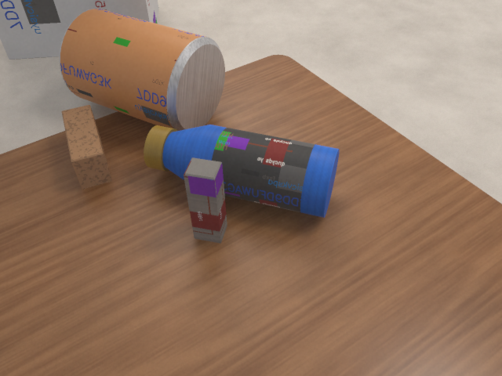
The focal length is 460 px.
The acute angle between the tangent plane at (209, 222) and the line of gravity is 0°.
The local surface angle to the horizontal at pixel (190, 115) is 90°.
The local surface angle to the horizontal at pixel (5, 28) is 90°.
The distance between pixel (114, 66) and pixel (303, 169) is 159 mm.
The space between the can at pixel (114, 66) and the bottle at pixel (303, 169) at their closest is 6 mm.
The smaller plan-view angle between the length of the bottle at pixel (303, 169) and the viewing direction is 71°.
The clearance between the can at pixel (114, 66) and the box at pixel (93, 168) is 9 mm.
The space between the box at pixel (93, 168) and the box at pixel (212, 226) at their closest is 77 mm.
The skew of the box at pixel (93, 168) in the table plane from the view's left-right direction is 68°.
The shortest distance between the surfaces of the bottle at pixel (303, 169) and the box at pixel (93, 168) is 28 mm.
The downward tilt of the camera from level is 46°.
